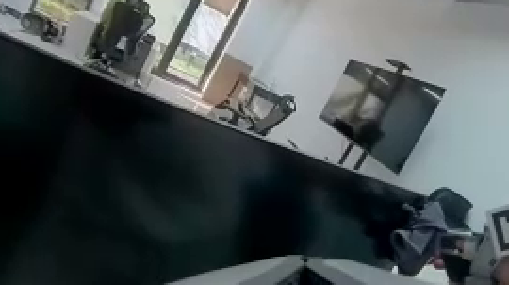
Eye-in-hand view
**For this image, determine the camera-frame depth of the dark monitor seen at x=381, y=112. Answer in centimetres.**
~227.9 centimetres

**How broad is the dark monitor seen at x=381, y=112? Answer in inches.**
~26.0 inches

